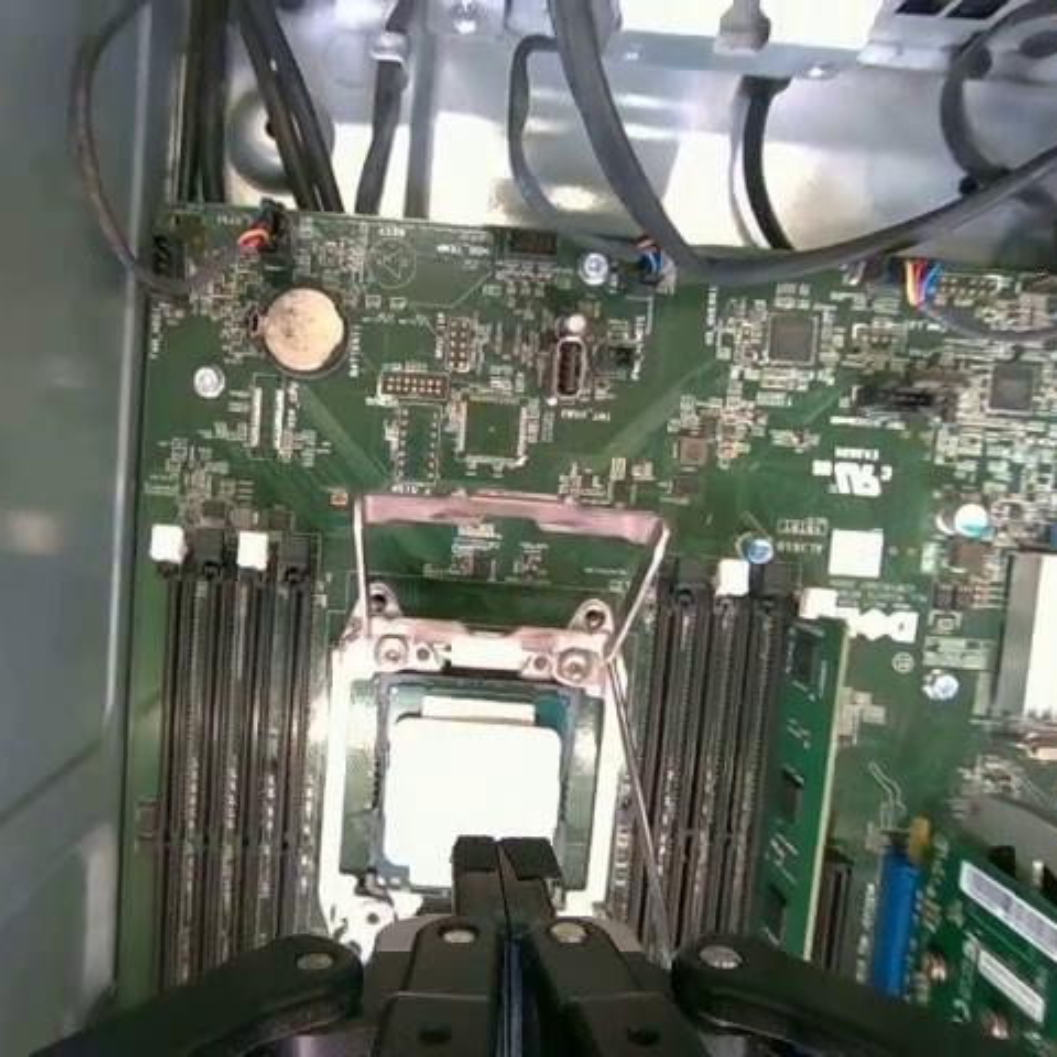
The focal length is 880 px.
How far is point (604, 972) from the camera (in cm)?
10.1
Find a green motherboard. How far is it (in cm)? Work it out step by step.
Position in the image: (851, 456)
Edges: (135, 609), (1007, 609)
Size in pixels = 1007 − 135 = 872 px
Real size ≈ 23.0 cm
Depth = focal length × real size ÷ size in pixels = 880 × 23.0 ÷ 872 = 23.2 cm
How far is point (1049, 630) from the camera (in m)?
0.219
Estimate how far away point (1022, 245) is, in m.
0.234
